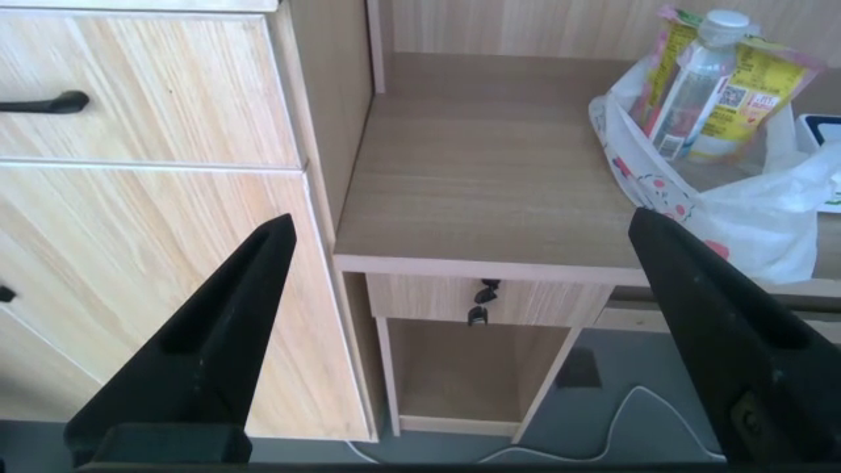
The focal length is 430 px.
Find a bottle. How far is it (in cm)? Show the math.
Position in the image: (697, 84)
Opposite edges: (675, 71), (720, 95)
Size in pixels = √((720 - 675)² + (95 - 71)²) = 51 px
Real size ≈ 5.0 cm
Distance = focal length × real size / size in pixels = 430 × 5.0 / 51 = 42.2 cm
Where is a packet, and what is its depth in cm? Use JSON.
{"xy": [775, 71], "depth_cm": 44.5}
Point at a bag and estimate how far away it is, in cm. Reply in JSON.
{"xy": [752, 216], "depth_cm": 37.6}
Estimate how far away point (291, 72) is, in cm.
31.2
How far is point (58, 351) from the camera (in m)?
0.634
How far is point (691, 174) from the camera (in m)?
0.515
